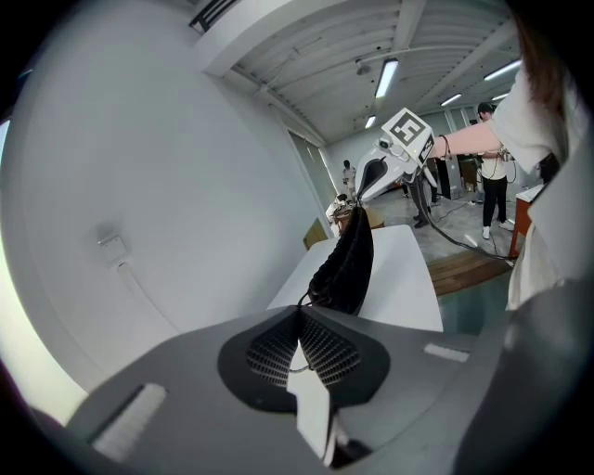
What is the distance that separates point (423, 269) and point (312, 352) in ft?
1.643

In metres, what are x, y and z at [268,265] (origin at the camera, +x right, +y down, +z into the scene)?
(-0.179, 0.199, 0.846)

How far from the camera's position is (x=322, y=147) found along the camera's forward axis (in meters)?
4.501

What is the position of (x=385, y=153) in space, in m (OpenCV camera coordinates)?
(0.177, -0.162, 0.228)

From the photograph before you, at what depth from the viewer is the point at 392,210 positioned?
3145 mm

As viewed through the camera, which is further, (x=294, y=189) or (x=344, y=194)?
(x=344, y=194)

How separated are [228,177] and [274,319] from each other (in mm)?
849

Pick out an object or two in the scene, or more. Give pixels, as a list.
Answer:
- bag (348, 264)
- thin drawstring (303, 298)

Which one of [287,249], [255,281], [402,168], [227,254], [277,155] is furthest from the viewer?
[277,155]

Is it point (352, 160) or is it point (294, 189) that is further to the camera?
point (352, 160)

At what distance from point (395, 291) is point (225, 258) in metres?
0.692

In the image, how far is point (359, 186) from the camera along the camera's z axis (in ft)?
0.877

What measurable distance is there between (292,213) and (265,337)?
1266 millimetres

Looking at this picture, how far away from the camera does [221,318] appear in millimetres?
492

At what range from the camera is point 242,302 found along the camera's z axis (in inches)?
23.84

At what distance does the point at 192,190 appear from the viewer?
20.77 inches

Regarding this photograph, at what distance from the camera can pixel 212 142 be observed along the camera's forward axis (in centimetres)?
65.9

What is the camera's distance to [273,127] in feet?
4.850
